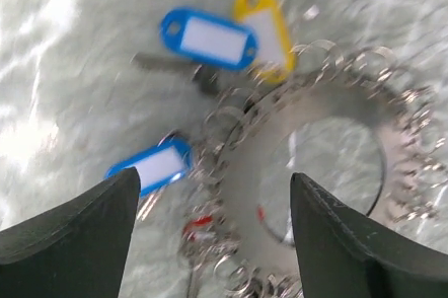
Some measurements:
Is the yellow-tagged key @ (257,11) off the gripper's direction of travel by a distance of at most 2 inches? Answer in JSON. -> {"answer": true}
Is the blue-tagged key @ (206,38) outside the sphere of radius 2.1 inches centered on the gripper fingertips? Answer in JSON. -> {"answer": true}
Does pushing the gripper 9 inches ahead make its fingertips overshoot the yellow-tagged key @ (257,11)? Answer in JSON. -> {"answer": true}
